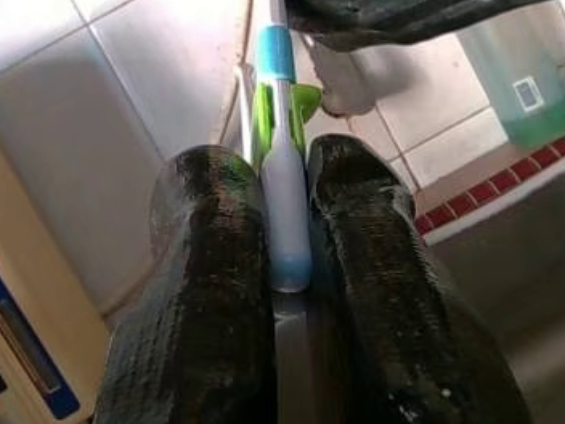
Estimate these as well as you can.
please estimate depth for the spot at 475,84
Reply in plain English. Relative to the camera, the spot at 475,84 sits at a depth of 23.8 inches.
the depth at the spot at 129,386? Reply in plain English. In this image, the depth of the spot at 129,386 is roughly 2.4 inches.
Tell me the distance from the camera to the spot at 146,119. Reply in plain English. The distance from the camera to the spot at 146,119 is 22.8 inches.
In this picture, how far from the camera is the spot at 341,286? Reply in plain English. The z-distance from the camera to the spot at 341,286 is 2.7 inches.
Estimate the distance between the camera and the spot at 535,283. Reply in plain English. From where the picture was taken, the spot at 535,283 is about 20.9 inches away.
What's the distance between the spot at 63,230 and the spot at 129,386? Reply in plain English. Measured in 3D, the distance from the spot at 63,230 to the spot at 129,386 is 22.0 inches.
